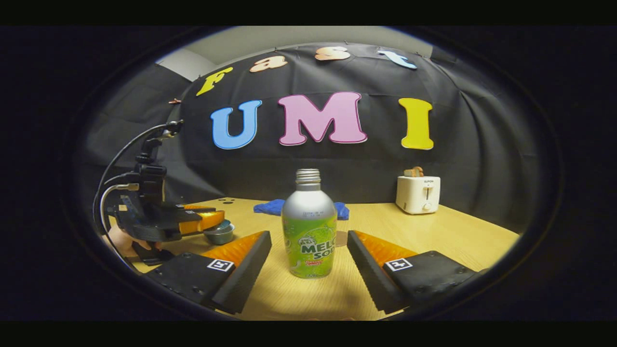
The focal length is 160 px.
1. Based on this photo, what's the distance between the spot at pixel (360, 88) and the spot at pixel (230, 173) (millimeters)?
About 819 mm.
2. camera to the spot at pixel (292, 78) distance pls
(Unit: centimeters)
About 61.1 cm.
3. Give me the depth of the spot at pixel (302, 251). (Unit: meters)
About 0.168 m.
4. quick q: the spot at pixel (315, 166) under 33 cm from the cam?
No.
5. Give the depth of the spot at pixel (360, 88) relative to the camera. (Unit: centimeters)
About 56.2 cm.
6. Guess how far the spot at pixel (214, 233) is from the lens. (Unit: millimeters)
About 249 mm.
